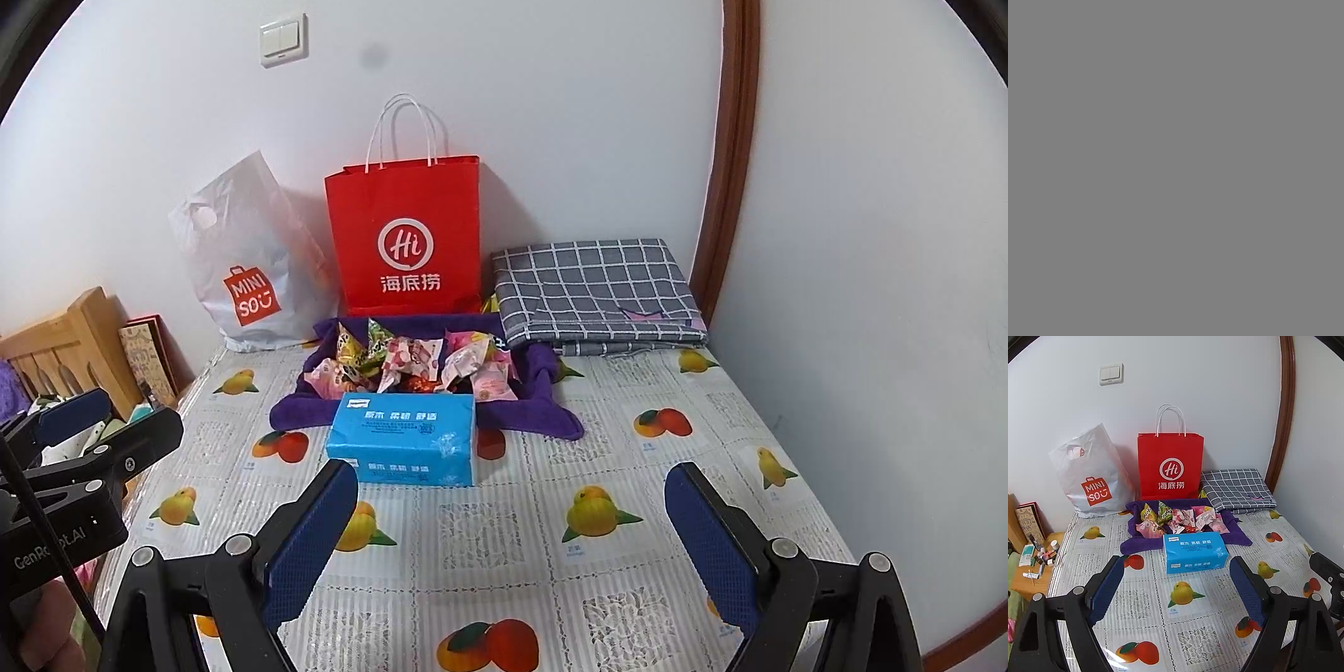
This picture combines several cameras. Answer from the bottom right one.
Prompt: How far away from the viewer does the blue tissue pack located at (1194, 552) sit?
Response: Estimated at 14.4 inches.

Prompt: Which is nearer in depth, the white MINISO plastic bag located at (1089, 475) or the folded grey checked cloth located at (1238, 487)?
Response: Pretty sure it's the white MINISO plastic bag.

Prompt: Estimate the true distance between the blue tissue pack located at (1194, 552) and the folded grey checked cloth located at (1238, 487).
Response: Somewhere around 17.0 inches.

